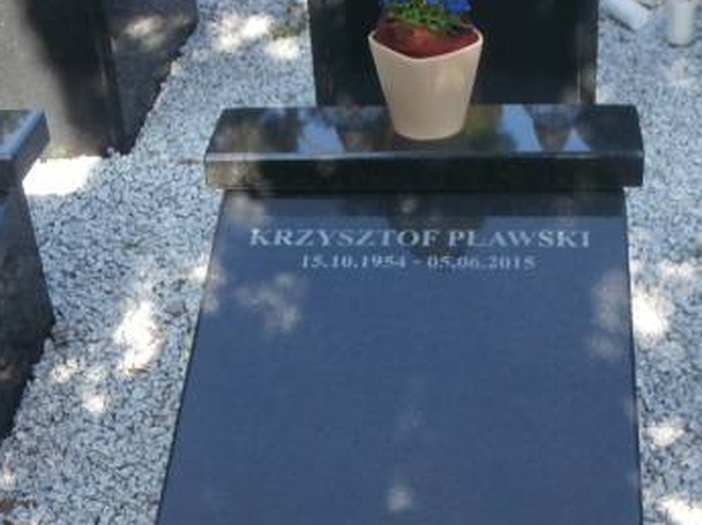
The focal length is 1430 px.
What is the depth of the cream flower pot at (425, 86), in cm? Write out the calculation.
Opposite edges: (368, 42), (483, 42)
Actual span ≈ 17.2 cm
Apparent span = 483 − 368 = 115 px
Distance from the camera = focal length × actual span / apparent span = 1430 × 17.2 / 115 = 213.9 cm
